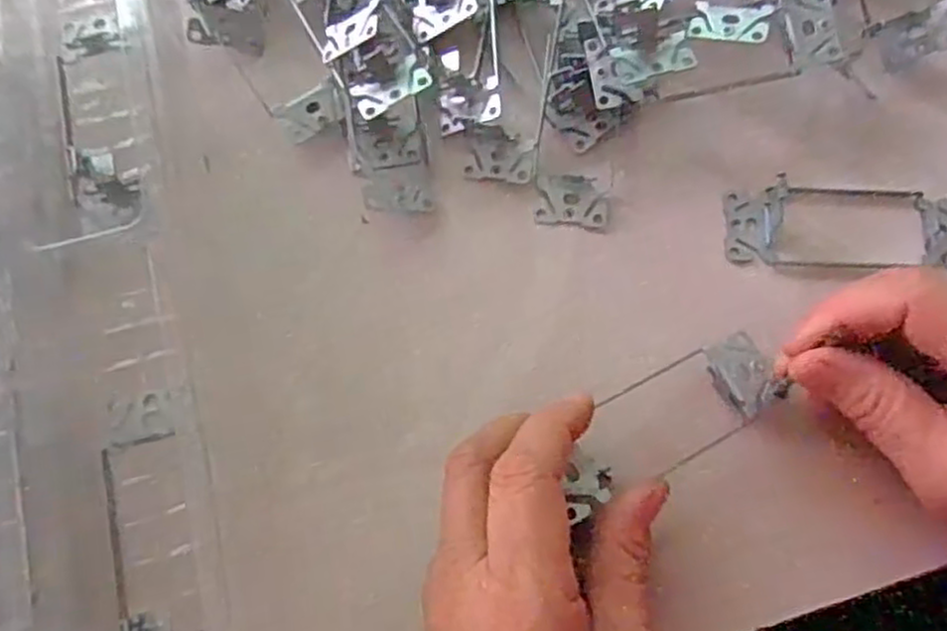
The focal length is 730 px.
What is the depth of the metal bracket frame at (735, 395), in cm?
29.2
